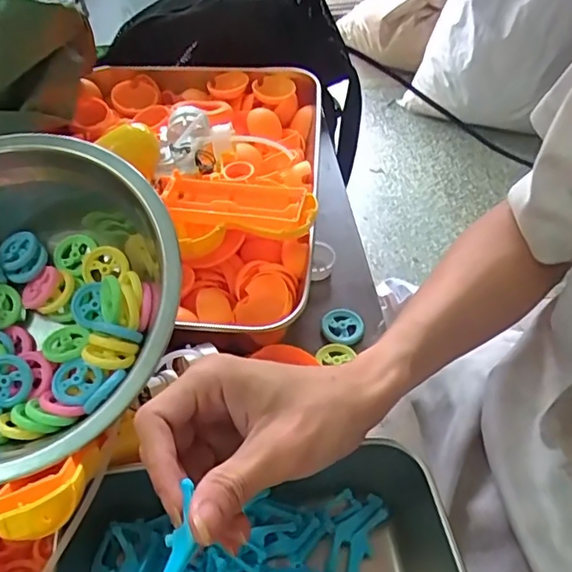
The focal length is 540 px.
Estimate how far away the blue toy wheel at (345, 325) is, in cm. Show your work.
Opposite edges: (320, 327), (364, 327)
Actual span ≈ 3.2 cm
Span in pixels = 364 − 320 = 44 px
Depth = focal length × actual span ÷ span in pixels = 540 × 3.2 ÷ 44 = 39.3 cm
